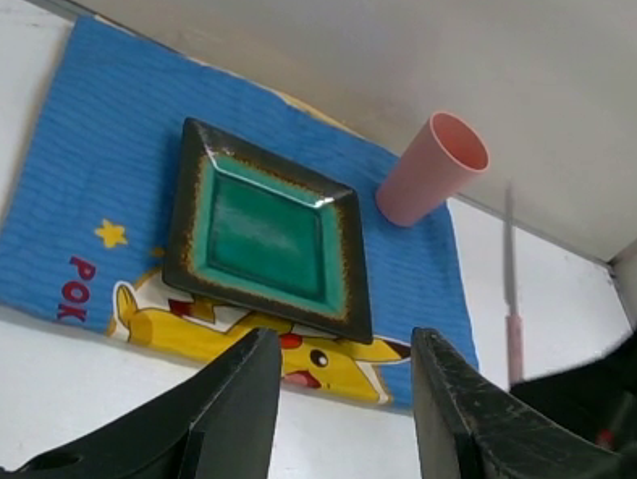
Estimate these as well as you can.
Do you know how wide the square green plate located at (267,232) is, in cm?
20.1 centimetres.
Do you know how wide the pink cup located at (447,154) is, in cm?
7.1 centimetres.
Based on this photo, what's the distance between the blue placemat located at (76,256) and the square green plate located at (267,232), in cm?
18.5 centimetres.
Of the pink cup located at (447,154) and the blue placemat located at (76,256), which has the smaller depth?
The blue placemat.
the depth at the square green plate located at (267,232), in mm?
615 millimetres.
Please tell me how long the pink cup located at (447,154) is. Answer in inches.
5.5 inches.
